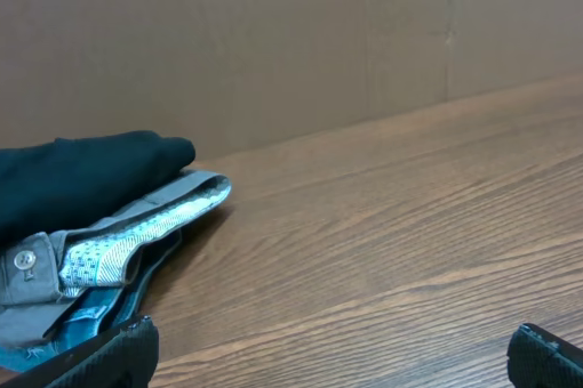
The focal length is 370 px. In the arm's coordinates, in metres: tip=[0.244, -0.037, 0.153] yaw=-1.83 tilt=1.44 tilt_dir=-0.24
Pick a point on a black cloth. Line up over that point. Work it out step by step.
Black cloth: at (46, 187)
Spot straight below the gripper: below the image
Gap right in the image ≈ -0.245 m
Gap up in the image ≈ 0.196 m
Image right, in the arm's axes = (cos(yaw), sin(yaw)) = (cos(-1.83), sin(-1.83)) = (-0.256, -0.967)
Image up, in the arm's axes = (-sin(yaw), cos(yaw)) = (0.967, -0.256)
Move = gap right · image right + gap up · image up = -0.245 · (-0.256, -0.967) + 0.196 · (0.967, -0.256) = (0.252, 0.187) m
Target = tip + move = (0.244, -0.037) + (0.252, 0.187) = (0.496, 0.150) m
Length of the move = √(0.252² + 0.187²) = 0.314 m
Lined up before moving (within 0.02 m)? 0.314 ≥ 0.02, so no
